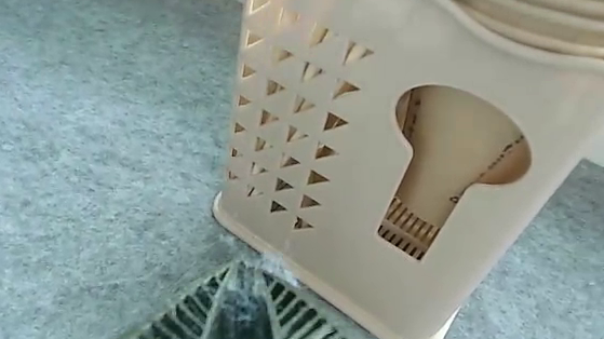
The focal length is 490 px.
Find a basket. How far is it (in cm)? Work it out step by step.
Position in the image: (352, 139)
Opposite edges: (234, 93), (531, 219)
Span in the image = √((531 - 234)² + (219 - 93)²) = 323 px
Physical span ≈ 13.4 cm
Distance = focal length × physical span / span in the image = 490 × 13.4 / 323 = 20.3 cm
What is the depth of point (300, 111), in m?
0.207
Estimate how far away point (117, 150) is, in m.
0.304
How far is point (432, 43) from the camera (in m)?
0.158
